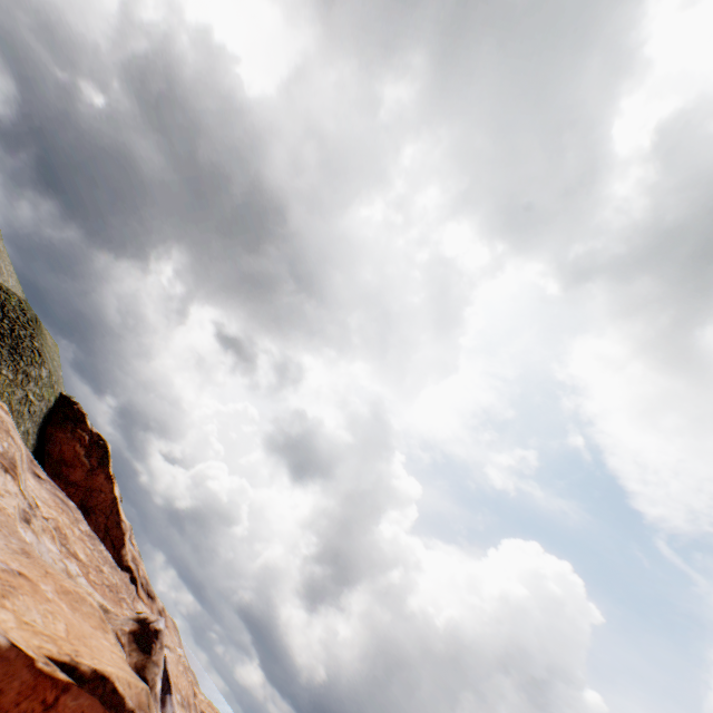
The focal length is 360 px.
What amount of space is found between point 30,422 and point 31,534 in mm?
35218

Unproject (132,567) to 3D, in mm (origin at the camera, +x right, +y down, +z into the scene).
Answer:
(-30933, 29091, 49125)

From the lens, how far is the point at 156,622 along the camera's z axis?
81.3ft

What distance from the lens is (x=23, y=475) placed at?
64.0ft

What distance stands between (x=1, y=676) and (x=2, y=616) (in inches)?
59.3

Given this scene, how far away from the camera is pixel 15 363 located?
40.8 m

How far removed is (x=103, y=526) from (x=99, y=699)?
47.6 m

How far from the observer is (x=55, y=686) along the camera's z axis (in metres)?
8.52

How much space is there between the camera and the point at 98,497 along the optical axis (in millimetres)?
46500

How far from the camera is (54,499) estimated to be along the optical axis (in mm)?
31922

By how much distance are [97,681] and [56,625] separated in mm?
2470

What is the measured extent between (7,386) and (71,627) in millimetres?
40462

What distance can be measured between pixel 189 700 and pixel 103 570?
13.8 metres

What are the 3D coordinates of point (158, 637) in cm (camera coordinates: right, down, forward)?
(-1347, 1916, 2428)

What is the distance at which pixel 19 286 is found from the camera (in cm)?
7550

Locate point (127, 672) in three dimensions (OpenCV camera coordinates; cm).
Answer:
(-718, 991, 1119)

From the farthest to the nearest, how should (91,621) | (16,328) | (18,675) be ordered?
(16,328) → (91,621) → (18,675)

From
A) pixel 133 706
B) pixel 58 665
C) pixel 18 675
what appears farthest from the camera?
pixel 133 706

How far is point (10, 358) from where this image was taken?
40.5 metres

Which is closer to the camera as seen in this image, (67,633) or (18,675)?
(18,675)

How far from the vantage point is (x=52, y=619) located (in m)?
10.6

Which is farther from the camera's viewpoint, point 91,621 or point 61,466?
point 61,466

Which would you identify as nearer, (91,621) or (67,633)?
(67,633)
